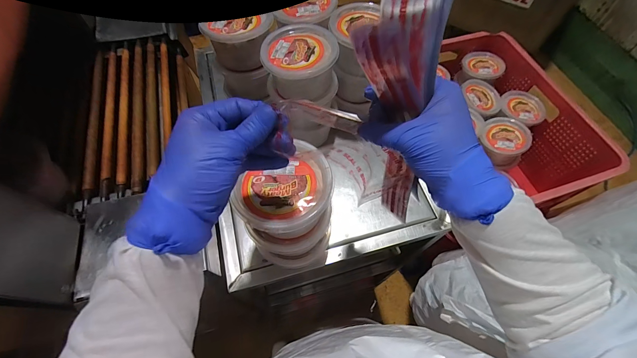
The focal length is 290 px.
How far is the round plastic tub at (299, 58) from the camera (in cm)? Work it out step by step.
Edges: (259, 54), (339, 54)
True size ≈ 13.0 cm
Size in the image = 339 − 259 = 80 px
Distance from the camera = focal length × true size / size in the image = 290 × 13.0 / 80 = 47.1 cm
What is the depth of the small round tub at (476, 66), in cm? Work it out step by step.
Edges: (456, 73), (503, 74)
True size ≈ 14.7 cm
Size in the image = √((503 − 456)² + (74 − 73)²) = 47 px
Distance from the camera = focal length × true size / size in the image = 290 × 14.7 / 47 = 90.7 cm
